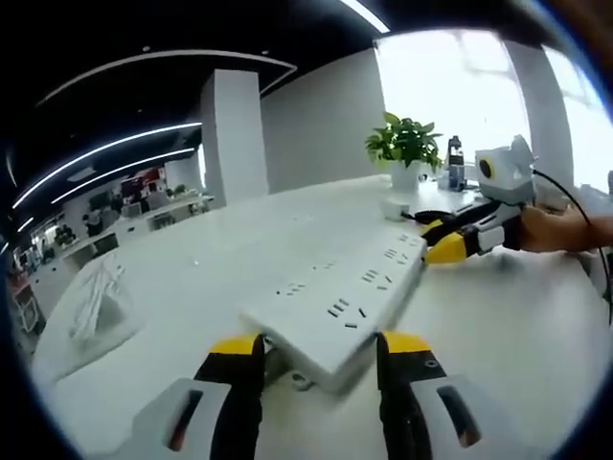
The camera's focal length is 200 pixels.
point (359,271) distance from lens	0.16 m
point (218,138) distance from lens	2.24 m
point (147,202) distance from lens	2.14 m
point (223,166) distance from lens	2.40 m
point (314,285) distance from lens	0.14 m
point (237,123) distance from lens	2.36 m
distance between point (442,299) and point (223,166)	2.83 m
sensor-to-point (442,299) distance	0.16 m
